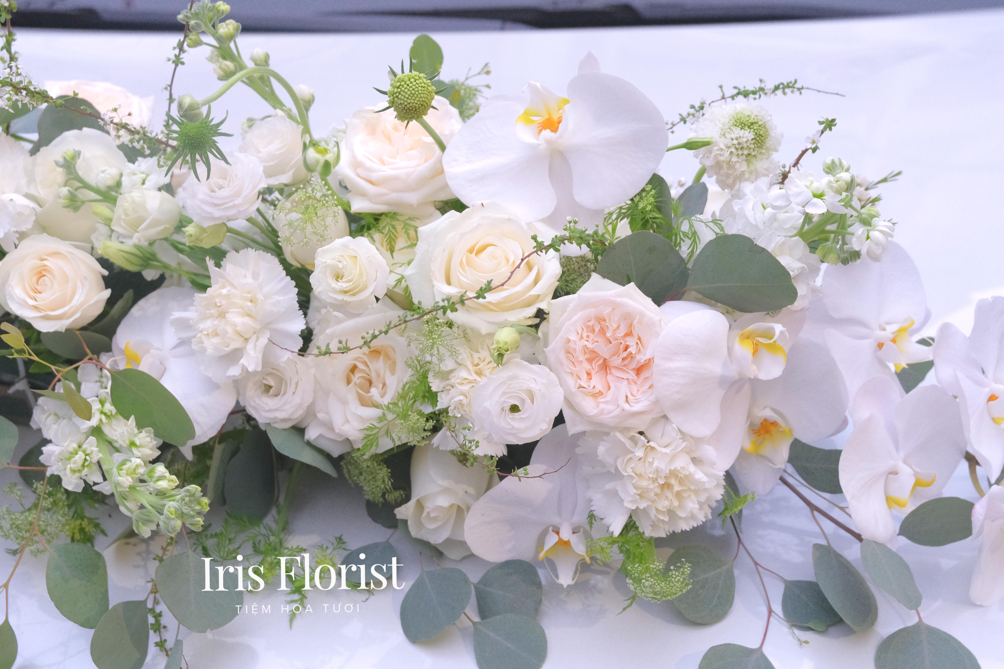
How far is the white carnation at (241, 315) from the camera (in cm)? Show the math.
Edge pixels: (232, 251), (231, 380)
Physical size ~ 6.6 cm
Size in the image = sqrt((232 - 231)**2 + (380 - 251)**2) = 129 px
Focal length ~ 1560 px
Depth = focal length * physical size / size in the image = 1560 * 6.6 / 129 = 79.8 cm
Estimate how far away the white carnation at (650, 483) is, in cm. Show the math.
Edge pixels: (583, 471), (724, 471)
Physical size ~ 7.5 cm
Size in the image = 724 - 583 = 141 px
Depth = focal length * physical size / size in the image = 1560 * 7.5 / 141 = 83.0 cm
